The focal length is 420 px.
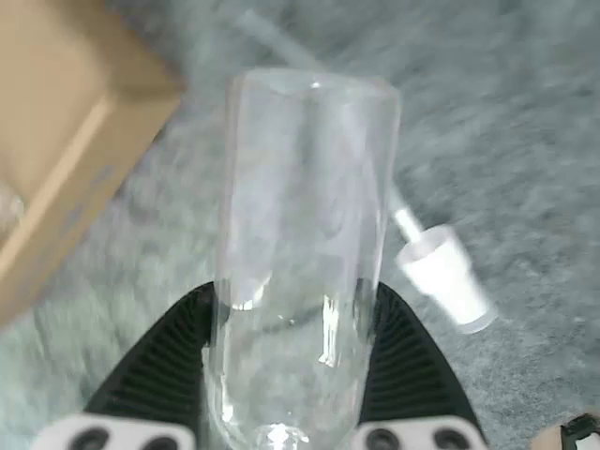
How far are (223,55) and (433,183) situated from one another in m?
0.104

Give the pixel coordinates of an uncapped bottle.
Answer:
(306,187)

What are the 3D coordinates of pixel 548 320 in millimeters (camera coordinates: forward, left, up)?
(187, -105, -41)

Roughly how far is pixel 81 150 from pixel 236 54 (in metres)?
0.075

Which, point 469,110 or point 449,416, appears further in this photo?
point 469,110

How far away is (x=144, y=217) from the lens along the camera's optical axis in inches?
8.17

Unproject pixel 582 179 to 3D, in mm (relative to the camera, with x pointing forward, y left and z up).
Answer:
(169, -109, 19)

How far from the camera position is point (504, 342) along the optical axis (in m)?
0.193

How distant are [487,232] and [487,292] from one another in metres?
0.027

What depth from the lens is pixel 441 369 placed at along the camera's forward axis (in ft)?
0.311

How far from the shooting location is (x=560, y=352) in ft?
0.624

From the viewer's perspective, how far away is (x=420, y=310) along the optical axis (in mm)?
196

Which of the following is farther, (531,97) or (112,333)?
(112,333)

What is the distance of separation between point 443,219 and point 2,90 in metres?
0.215

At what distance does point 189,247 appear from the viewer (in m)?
0.208

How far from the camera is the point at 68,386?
9.72 inches

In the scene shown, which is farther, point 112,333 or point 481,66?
point 112,333

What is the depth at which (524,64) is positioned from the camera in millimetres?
161
